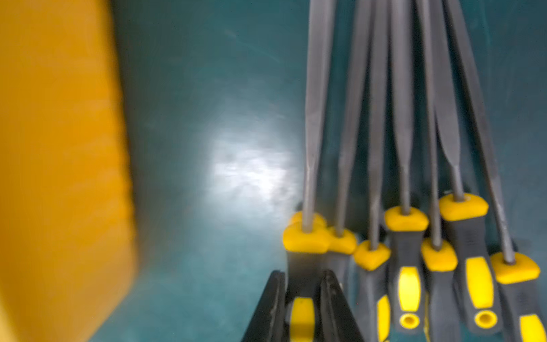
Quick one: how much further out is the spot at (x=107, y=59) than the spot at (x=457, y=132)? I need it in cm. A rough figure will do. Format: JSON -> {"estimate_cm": 3}
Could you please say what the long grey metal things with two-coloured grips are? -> They look like a set of hand files.
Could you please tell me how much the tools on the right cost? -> Sorry, the photo can't show that.
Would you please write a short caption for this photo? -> A gripper reaches among a row of metal files with black and yellow handles on a dark green surface.
